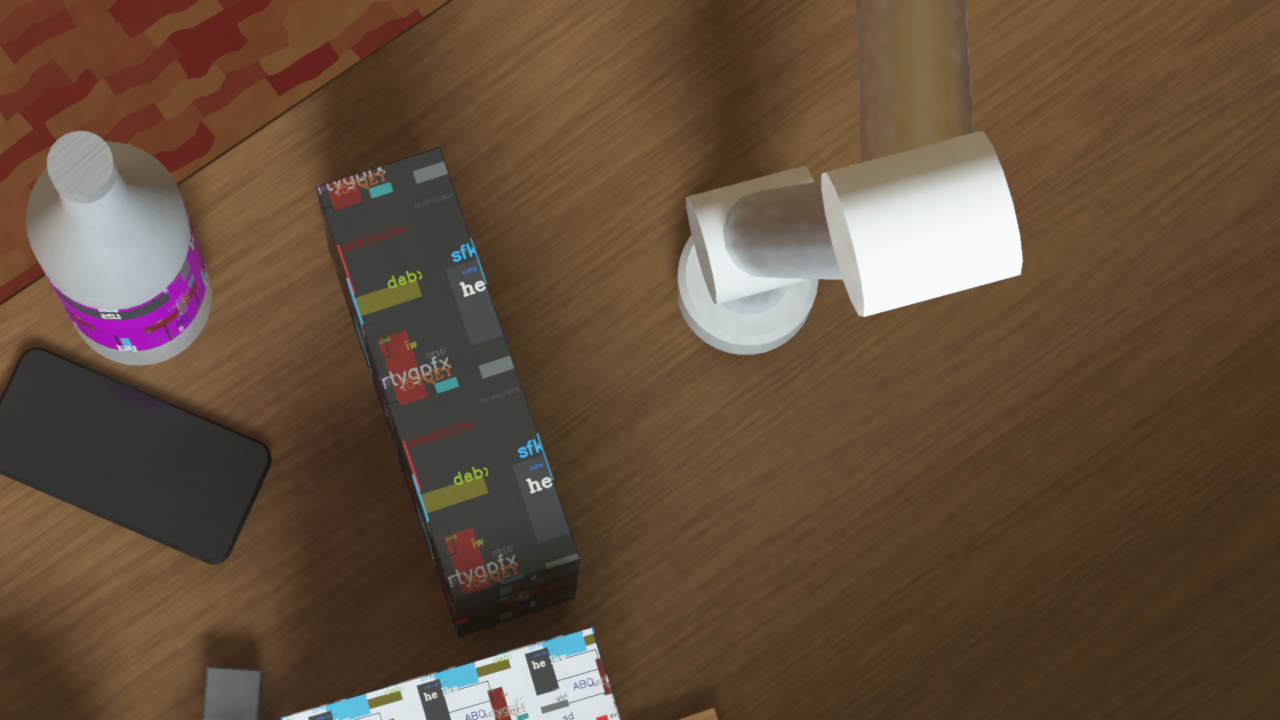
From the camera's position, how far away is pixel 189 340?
2.112 metres

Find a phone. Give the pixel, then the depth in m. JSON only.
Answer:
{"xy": [128, 455], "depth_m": 2.101}

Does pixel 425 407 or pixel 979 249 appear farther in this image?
pixel 425 407

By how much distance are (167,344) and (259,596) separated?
14.0cm

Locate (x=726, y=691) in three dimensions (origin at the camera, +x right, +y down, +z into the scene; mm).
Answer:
(45, 172, 2096)

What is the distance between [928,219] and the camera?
147.0cm

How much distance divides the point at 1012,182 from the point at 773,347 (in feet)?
0.520

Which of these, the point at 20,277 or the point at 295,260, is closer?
the point at 295,260

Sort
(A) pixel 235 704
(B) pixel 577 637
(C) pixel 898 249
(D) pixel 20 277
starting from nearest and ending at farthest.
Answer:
1. (C) pixel 898 249
2. (B) pixel 577 637
3. (A) pixel 235 704
4. (D) pixel 20 277

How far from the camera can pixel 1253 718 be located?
6.898 ft

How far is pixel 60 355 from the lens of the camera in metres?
2.111

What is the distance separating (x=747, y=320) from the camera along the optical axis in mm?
2097

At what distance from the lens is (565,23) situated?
215.9cm

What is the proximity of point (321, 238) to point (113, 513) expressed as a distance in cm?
18.2

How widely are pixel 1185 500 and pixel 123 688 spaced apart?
56.4 centimetres

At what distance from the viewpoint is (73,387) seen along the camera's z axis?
2.106 metres

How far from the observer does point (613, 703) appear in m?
1.884

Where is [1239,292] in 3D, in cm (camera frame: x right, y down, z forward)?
(31.9, -3.6, 214.4)
